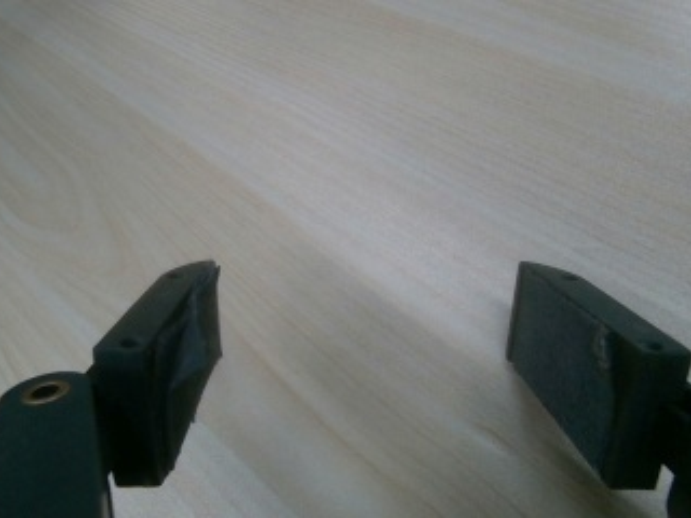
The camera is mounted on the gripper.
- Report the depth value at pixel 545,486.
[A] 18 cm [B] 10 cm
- [B] 10 cm
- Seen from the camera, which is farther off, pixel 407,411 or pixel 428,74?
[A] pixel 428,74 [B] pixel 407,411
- [A] pixel 428,74
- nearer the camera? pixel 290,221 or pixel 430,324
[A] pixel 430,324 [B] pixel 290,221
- [A] pixel 430,324
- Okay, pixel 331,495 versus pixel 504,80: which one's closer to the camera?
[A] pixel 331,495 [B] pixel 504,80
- [A] pixel 331,495
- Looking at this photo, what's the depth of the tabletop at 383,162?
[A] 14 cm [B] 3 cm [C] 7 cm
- [A] 14 cm
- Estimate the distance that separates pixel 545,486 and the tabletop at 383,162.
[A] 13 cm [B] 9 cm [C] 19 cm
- [B] 9 cm
